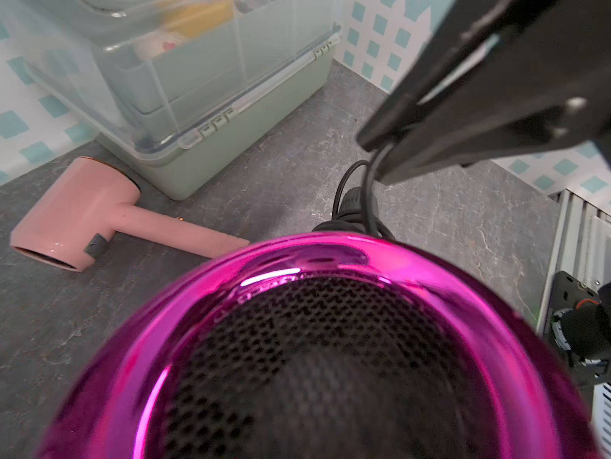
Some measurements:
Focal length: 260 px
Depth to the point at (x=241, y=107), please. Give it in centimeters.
34.3 centimeters
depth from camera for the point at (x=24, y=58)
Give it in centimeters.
31.6 centimeters
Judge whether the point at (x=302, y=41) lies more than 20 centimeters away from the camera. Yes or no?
Yes
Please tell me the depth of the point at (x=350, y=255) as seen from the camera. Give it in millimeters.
75 millimeters
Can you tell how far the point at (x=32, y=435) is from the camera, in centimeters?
26.7 centimeters
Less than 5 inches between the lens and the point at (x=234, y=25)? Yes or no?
No
